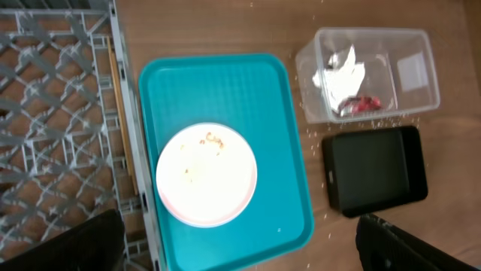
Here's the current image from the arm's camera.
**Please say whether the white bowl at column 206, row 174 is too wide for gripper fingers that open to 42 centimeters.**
no

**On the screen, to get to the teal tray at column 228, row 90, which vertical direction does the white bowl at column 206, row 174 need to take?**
up

